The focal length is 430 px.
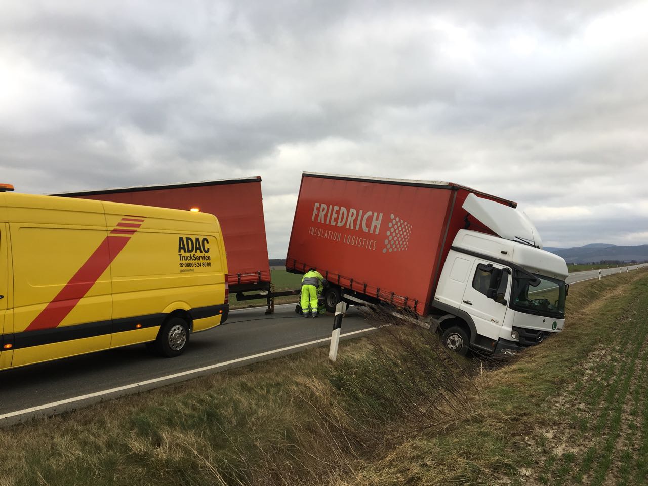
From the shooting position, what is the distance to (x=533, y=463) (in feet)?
10.3

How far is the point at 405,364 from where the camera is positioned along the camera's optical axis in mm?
5105

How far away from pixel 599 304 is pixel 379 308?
13918 millimetres

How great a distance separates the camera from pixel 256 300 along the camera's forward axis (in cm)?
1962

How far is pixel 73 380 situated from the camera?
5.93 m

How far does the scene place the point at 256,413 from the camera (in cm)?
469

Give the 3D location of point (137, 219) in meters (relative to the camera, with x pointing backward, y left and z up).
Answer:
(-6.68, 2.89, 0.36)

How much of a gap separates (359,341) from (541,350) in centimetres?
319

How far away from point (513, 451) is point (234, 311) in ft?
38.1

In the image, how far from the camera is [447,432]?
3789 mm

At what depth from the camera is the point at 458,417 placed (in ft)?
13.2

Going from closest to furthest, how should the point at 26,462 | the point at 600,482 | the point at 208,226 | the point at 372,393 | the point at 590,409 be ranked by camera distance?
the point at 600,482 → the point at 26,462 → the point at 590,409 → the point at 372,393 → the point at 208,226

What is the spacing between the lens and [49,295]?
17.8 ft

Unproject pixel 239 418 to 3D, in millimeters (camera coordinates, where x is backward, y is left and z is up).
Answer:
(-4566, 893, -1859)

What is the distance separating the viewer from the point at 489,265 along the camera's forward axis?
7984 millimetres

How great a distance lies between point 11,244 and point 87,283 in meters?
1.04

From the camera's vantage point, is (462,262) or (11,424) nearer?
(11,424)

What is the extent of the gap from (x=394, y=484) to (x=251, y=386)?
2.96 metres

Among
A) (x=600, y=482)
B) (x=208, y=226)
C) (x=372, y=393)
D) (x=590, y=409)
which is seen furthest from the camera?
(x=208, y=226)

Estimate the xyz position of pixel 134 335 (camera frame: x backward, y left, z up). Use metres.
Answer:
(-6.55, 2.87, -1.41)

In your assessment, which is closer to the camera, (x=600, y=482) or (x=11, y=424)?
(x=600, y=482)

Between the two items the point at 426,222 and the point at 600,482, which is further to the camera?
the point at 426,222

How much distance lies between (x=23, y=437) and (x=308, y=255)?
9413 mm
